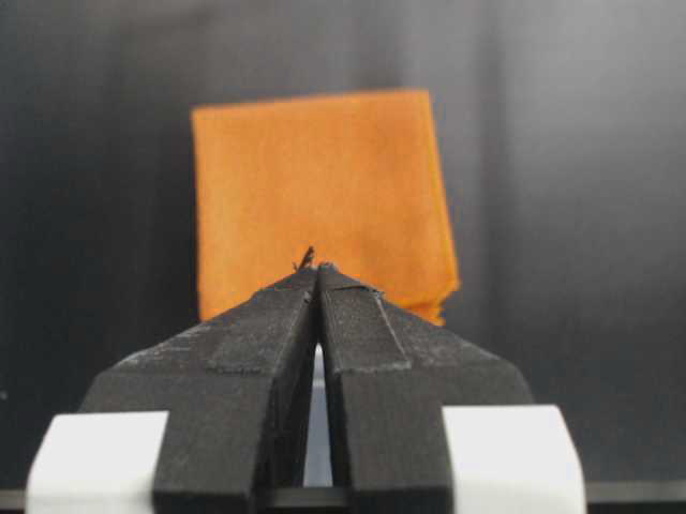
Based on this photo, what's the distance between the surface at (491, 119) and the towel @ (316, 182)? In centimeters, please.
12.2cm
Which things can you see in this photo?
A folded cloth, a dark surface and the two fingers of a gripper are in view.
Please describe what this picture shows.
A black gripper with white parts points at an orange folded cloth lying on a dark surface.
What distance separates the surface at (268, 97) from the surface at (138, 276)? In centimeters, please.
14.3cm
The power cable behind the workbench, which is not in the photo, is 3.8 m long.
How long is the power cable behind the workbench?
3.8 m long
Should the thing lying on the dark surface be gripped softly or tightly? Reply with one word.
Softly
The towel @ (316, 182) closer than 20cm to the lens?
No
